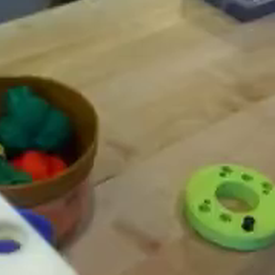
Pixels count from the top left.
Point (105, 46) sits 72.5 cm from the camera.
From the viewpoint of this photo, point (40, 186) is 38.9 cm away.
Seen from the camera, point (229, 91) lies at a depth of 67.4 cm.
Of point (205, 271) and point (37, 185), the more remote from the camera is point (205, 271).
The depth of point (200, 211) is 49.6 cm.
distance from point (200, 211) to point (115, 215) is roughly 7.4 cm
